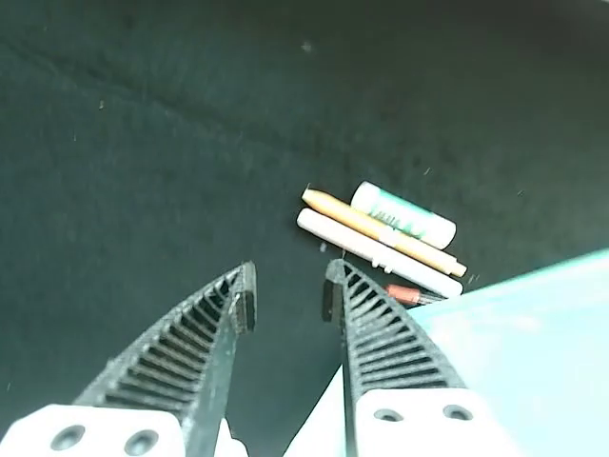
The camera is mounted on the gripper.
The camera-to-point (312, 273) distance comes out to 34.8 cm.
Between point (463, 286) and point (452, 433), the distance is 25.3 cm.
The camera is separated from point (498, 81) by 37.4 cm.
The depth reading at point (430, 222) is 31.5 cm.
